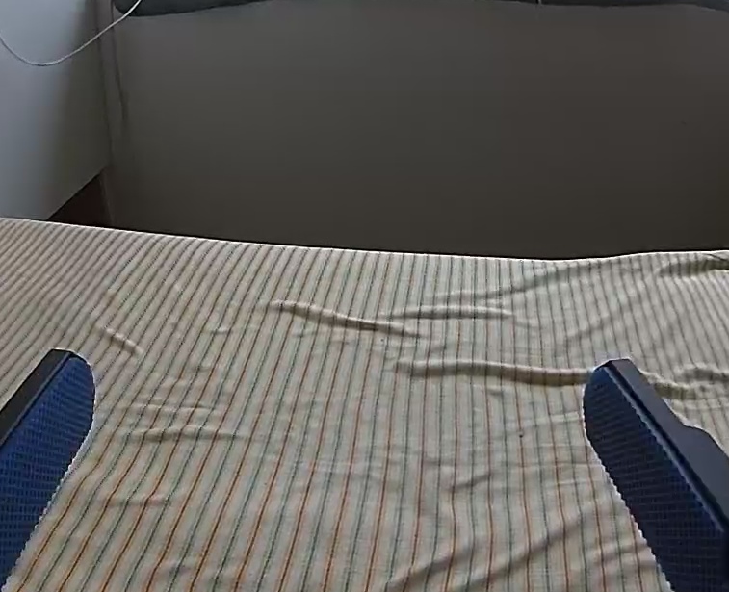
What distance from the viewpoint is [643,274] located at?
44.1cm

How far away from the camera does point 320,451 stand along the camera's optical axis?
307 millimetres

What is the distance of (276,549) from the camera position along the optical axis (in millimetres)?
256

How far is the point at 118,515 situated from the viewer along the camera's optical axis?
25.8cm

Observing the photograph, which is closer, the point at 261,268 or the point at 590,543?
the point at 590,543

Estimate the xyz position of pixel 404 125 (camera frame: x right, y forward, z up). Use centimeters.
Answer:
(5.8, 81.1, 23.9)

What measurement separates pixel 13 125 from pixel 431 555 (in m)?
0.685

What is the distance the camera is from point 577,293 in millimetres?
428

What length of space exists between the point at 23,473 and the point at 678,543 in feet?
0.327

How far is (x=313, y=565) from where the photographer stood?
0.249 m

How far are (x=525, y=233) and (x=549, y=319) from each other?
512mm

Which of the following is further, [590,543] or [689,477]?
[590,543]

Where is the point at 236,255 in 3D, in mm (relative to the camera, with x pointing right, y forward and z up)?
(-99, 453, 30)

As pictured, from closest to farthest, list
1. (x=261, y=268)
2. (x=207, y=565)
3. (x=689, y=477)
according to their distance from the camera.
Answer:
(x=689, y=477)
(x=207, y=565)
(x=261, y=268)

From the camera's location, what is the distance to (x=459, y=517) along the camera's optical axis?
27.5cm

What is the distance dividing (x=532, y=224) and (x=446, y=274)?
0.484 m

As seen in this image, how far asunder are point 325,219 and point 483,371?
1.925 ft

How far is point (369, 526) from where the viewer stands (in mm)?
269

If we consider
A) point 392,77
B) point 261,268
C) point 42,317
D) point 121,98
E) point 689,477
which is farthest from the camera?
point 121,98

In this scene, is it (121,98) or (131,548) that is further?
(121,98)

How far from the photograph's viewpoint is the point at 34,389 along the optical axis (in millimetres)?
90

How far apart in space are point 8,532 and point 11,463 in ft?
0.037

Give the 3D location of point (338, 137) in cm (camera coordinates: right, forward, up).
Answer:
(-3.7, 83.1, 22.8)
